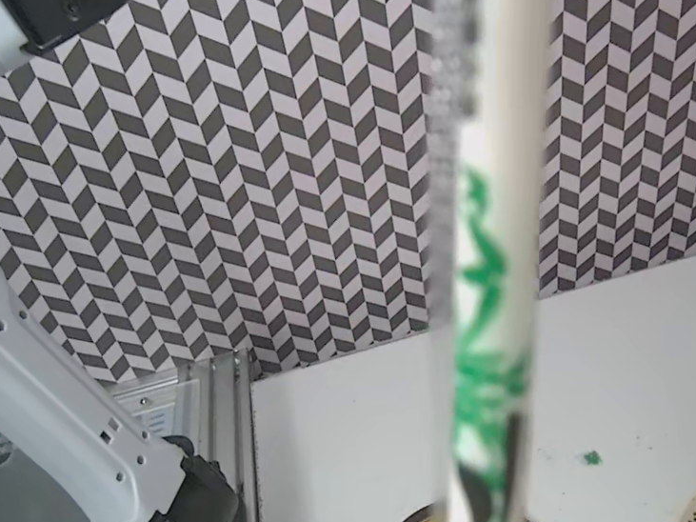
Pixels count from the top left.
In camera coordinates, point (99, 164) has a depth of 0.630 m.
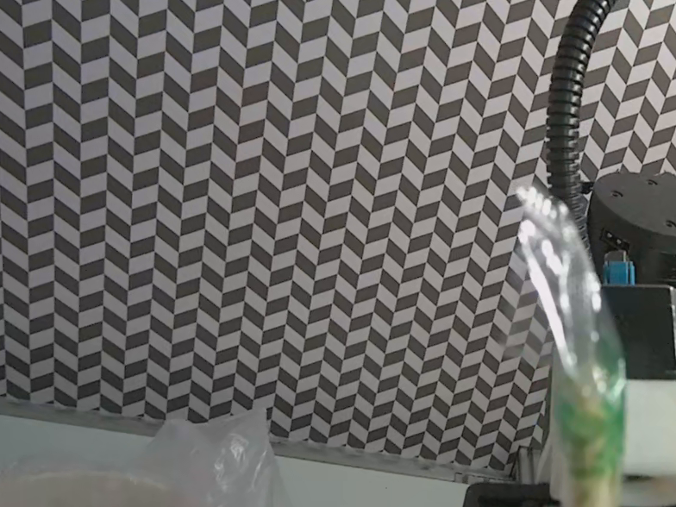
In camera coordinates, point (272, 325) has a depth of 0.764 m.
